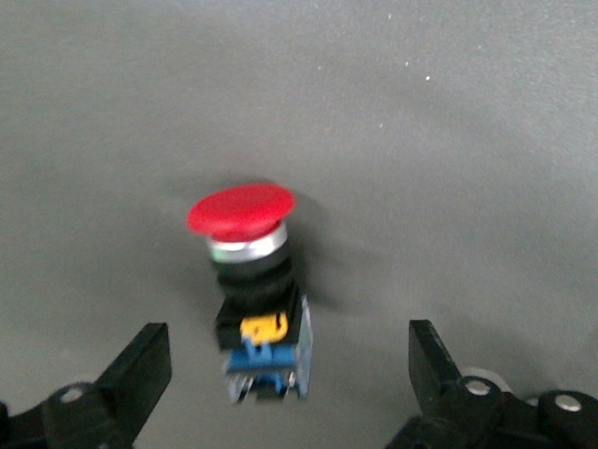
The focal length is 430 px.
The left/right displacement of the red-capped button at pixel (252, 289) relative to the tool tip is 13 millimetres to the left.
